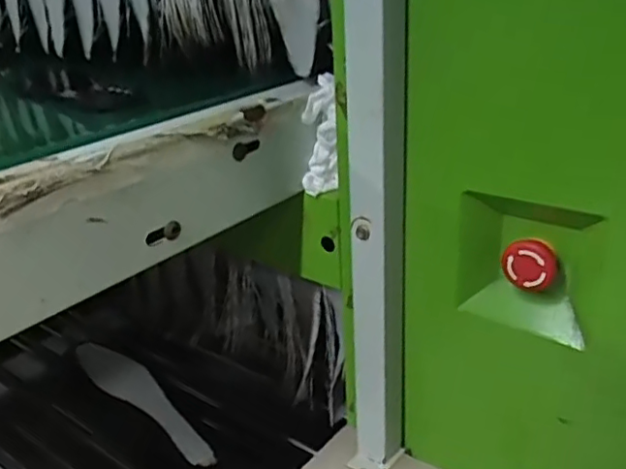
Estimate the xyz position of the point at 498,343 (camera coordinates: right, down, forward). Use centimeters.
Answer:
(14.2, 8.3, 48.0)

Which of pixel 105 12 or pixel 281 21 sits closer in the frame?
pixel 281 21

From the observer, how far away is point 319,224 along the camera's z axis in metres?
0.54

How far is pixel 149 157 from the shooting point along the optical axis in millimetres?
399

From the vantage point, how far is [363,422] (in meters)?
0.57

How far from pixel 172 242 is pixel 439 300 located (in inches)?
8.30

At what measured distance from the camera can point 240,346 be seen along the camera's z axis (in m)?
0.75

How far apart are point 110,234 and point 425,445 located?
0.34m

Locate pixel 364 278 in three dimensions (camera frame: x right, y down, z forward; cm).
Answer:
(4.1, 3.5, 49.8)

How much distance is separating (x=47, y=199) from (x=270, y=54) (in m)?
0.28

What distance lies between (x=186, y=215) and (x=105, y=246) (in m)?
0.07

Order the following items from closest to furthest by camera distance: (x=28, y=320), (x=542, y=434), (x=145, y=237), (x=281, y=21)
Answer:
(x=28, y=320)
(x=145, y=237)
(x=542, y=434)
(x=281, y=21)

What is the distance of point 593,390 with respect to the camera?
0.44 metres

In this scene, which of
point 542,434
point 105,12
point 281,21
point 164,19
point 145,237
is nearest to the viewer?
point 145,237

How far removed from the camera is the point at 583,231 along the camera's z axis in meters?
0.42

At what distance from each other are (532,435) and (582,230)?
0.18m

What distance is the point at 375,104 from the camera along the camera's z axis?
42.1cm

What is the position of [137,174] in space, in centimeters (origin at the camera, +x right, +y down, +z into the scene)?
(-11.0, -3.7, 39.3)

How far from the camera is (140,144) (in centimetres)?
40.0

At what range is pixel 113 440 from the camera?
2.208 feet

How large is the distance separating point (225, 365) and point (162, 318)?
0.10 meters

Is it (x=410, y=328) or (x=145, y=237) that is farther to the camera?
(x=410, y=328)
